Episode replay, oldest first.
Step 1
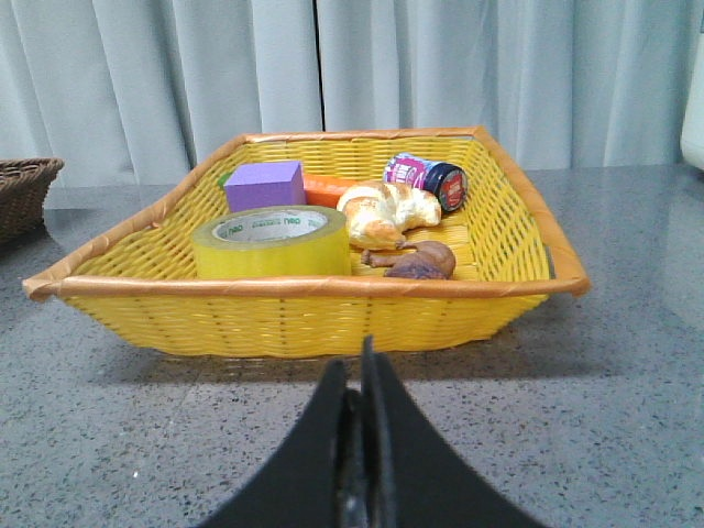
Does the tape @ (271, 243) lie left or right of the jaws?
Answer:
Left
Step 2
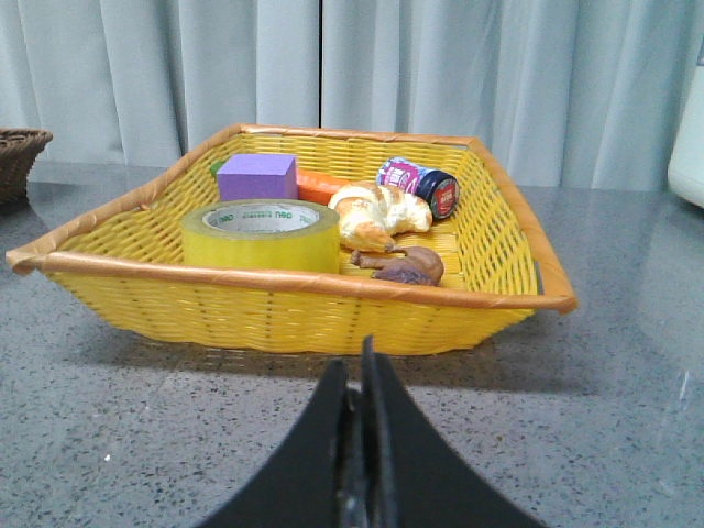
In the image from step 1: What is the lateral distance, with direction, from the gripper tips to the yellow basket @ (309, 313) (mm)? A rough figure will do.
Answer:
Left by 25 millimeters
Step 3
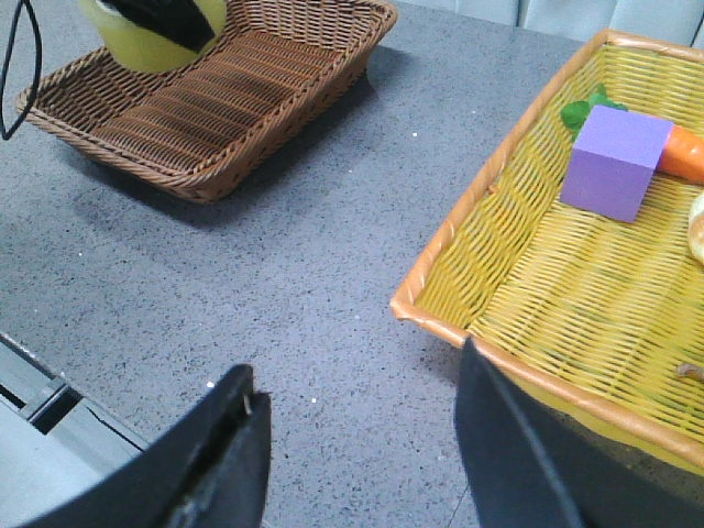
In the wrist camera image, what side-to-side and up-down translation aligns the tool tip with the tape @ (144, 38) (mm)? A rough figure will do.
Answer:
Left by 166 millimeters / up by 77 millimeters
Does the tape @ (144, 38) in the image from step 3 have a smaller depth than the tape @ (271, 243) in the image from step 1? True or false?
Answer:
False
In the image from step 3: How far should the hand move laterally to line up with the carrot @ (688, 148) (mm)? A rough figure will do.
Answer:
Right by 270 millimeters
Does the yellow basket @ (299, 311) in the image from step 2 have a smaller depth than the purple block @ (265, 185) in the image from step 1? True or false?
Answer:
True
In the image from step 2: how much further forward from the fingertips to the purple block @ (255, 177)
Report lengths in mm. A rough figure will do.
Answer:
360 millimeters
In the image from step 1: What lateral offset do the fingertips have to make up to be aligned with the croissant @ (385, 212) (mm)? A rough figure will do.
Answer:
Right by 26 millimeters
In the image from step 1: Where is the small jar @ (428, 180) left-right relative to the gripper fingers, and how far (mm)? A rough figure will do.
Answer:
Right by 70 millimeters
